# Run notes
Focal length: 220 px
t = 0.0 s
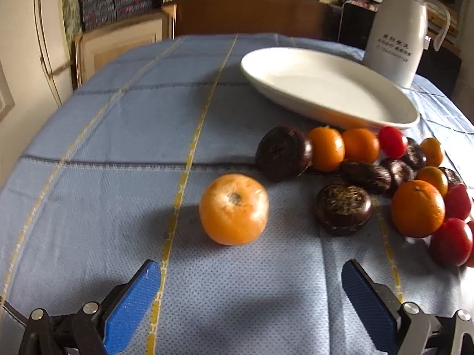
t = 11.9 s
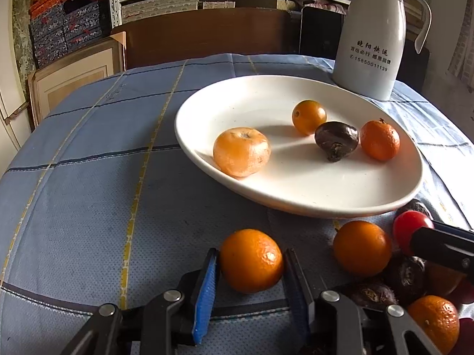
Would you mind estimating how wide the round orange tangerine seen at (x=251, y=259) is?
3.2 cm

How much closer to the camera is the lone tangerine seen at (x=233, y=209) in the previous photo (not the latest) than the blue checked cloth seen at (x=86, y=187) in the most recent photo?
5.6 cm

